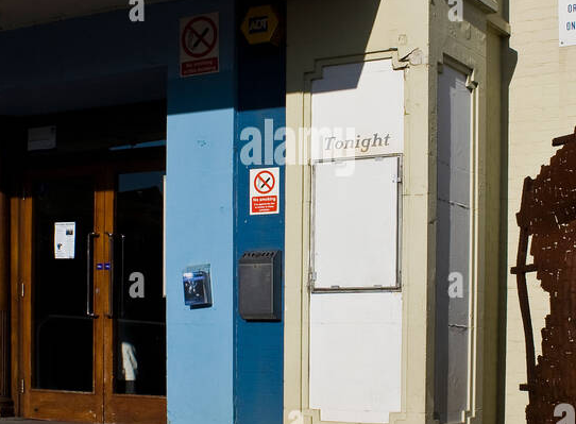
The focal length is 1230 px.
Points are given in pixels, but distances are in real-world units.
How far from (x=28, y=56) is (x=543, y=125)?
4.14 meters

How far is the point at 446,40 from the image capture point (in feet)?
27.7

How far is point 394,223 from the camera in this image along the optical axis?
814 cm

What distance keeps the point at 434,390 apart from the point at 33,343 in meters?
4.17

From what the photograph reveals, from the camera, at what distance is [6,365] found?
1082cm

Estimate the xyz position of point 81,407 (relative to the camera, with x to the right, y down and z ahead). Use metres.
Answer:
(-1.73, 1.64, 10.35)

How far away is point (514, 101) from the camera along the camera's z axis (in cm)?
959

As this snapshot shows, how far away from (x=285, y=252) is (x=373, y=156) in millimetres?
921

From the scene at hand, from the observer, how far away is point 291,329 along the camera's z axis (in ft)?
27.6

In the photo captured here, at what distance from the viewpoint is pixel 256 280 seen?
8547mm

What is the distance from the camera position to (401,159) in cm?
815

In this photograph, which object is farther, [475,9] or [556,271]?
[475,9]

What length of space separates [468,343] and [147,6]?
347 centimetres

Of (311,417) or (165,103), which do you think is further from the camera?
(165,103)

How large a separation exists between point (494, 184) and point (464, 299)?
114 cm

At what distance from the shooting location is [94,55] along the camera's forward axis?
956cm

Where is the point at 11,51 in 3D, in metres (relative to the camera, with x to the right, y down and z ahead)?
(-2.27, -1.31, 10.10)

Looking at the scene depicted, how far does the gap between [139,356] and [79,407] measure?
2.51ft

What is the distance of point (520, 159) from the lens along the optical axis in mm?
9513

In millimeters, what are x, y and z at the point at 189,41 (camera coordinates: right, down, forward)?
(-723, -1252, 9070)
